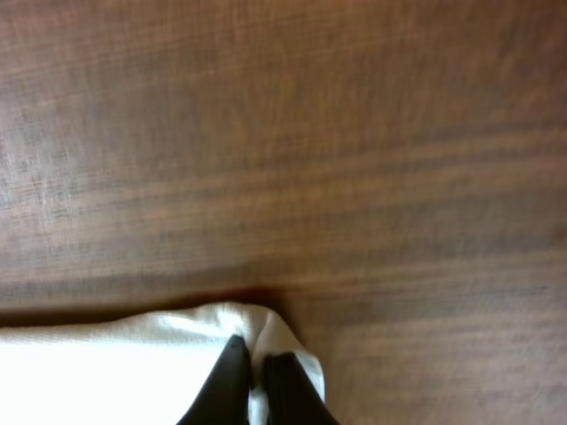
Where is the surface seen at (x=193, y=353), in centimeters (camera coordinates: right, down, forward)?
(-2.5, 3.9, 10.5)

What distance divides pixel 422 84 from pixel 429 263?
4.3cm

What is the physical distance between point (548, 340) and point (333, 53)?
3.57 inches

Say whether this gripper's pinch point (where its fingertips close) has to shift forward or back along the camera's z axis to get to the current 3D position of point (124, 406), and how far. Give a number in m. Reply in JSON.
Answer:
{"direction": "forward", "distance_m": 0.017}

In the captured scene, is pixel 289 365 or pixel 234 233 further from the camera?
pixel 234 233

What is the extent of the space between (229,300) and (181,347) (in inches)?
0.77

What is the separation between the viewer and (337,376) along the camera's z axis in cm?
10.7

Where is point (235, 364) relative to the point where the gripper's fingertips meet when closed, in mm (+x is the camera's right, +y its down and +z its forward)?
(-4, -5, -20)

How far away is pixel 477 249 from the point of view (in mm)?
96

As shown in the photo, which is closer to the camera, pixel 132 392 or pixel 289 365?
pixel 289 365

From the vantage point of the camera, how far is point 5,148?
0.095 m

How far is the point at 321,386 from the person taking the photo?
106 millimetres

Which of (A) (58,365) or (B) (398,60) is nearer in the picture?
(B) (398,60)

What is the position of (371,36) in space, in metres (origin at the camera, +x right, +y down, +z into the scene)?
(0.019, -0.039, 0.085)

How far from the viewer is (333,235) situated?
9.7cm

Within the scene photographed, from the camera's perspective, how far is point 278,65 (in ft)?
0.287

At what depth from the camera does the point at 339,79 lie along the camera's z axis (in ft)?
0.288

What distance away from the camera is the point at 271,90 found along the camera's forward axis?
89 mm

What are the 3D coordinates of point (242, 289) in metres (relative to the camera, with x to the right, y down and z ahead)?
(-0.011, 0.021, 0.102)

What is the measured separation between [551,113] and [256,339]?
3.40 inches

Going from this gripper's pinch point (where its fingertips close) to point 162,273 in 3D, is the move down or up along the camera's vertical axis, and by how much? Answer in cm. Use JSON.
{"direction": "up", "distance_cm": 1.8}

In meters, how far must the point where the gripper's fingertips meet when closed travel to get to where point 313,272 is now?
0.023

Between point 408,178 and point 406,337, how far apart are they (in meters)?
0.042

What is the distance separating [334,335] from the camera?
0.341 ft

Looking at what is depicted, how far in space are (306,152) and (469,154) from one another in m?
0.038
